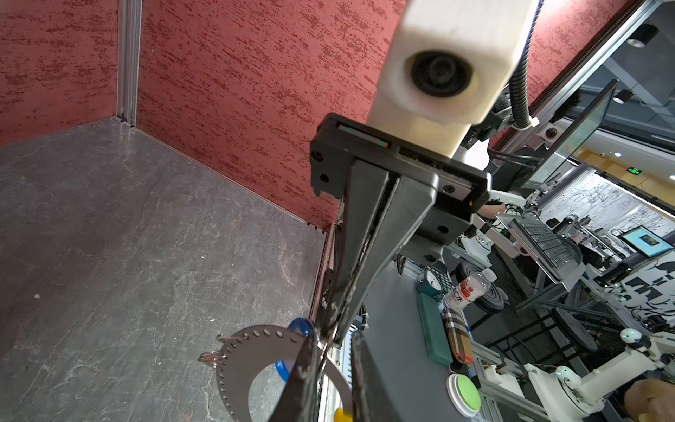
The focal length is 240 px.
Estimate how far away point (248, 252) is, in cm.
60.4
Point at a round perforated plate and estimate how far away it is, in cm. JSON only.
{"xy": [261, 345], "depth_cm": 11.5}
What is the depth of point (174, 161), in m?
0.69
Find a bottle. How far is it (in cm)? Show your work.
Pixel: (474, 285)
Edge pixels: (448, 306), (493, 272)
Size in pixels = √((493 - 448)² + (306 - 272)²) = 56 px
True size ≈ 17.8 cm
Depth = focal length · true size / size in pixels = 240 · 17.8 / 56 = 76.3 cm
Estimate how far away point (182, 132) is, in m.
0.77
